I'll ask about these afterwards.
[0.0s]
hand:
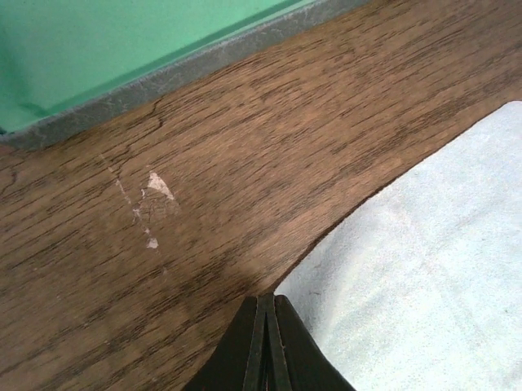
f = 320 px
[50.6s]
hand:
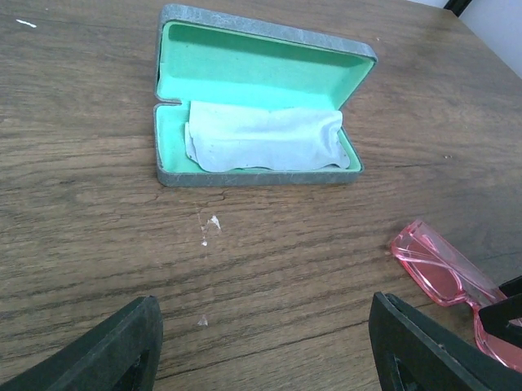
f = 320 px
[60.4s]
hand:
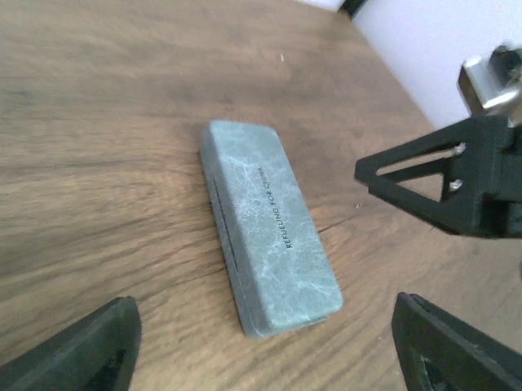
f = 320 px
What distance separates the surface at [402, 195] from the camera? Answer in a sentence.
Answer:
The surface at [402, 195] lies at roughly 0.201 m from the camera.
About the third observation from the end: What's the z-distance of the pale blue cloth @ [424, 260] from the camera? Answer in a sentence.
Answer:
The pale blue cloth @ [424, 260] lies at roughly 0.113 m from the camera.
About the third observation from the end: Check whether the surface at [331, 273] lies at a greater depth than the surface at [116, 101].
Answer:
Yep.
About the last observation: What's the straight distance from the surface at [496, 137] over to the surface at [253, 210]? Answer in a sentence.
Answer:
The distance separating the surface at [496, 137] and the surface at [253, 210] is roughly 0.149 m.
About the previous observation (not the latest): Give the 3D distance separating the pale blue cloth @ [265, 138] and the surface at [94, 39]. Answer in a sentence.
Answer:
Taking depth into account, the pale blue cloth @ [265, 138] and the surface at [94, 39] are 0.175 m apart.
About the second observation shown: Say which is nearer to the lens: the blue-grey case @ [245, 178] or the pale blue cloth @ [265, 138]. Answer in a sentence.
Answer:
Of the blue-grey case @ [245, 178] and the pale blue cloth @ [265, 138], the one in front from the camera's view is the blue-grey case.
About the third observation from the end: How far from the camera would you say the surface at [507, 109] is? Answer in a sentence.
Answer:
The distance between the lens and the surface at [507, 109] is 0.122 m.
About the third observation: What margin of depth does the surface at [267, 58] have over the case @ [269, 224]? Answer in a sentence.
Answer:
The additional distance from the camera to the surface at [267, 58], beyond the case @ [269, 224], is 0.186 m.
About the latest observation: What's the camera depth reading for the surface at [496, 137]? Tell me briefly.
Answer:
The surface at [496, 137] is at a depth of 0.172 m.
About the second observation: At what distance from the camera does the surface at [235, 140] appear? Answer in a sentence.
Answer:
From where the picture was taken, the surface at [235, 140] is about 0.250 m away.
